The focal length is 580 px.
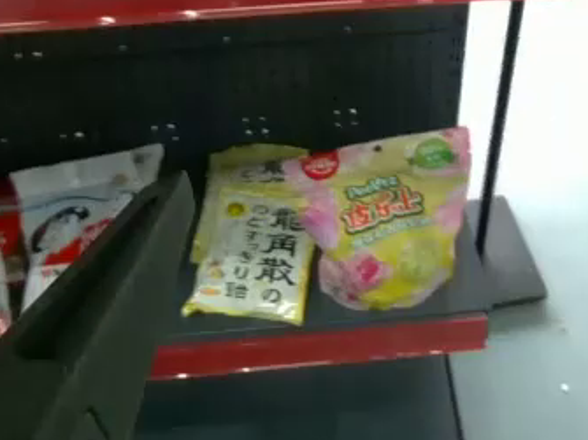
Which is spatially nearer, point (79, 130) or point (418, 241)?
point (418, 241)

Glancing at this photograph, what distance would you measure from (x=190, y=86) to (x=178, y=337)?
316mm

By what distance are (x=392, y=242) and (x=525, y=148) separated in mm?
1012

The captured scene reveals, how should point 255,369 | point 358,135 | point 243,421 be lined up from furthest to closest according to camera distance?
point 243,421 → point 358,135 → point 255,369

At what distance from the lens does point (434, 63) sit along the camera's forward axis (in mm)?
722

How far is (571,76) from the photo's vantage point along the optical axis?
1.571 meters

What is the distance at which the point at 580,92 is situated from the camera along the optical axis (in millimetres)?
1528

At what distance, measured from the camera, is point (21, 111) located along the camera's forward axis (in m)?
0.785

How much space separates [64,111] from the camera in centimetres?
78.4

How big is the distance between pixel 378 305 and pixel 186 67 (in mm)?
376

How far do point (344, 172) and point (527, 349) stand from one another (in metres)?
0.754

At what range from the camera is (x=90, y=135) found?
2.665ft

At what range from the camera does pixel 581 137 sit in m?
1.428

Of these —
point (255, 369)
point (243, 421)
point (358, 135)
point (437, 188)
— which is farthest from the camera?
point (243, 421)

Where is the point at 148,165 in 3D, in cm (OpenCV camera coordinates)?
(-18.5, -7.1, 78.0)

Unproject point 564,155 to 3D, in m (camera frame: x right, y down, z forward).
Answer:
(0.691, -0.165, 1.397)

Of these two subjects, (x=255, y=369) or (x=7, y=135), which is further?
(x=7, y=135)

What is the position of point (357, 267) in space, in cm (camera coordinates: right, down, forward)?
(6.6, 4.8, 58.2)

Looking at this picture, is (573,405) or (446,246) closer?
(446,246)

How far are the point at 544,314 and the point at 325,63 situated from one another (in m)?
0.732

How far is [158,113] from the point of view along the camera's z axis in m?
0.784

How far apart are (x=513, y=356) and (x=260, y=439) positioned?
0.499m

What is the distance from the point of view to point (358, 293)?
0.609 m
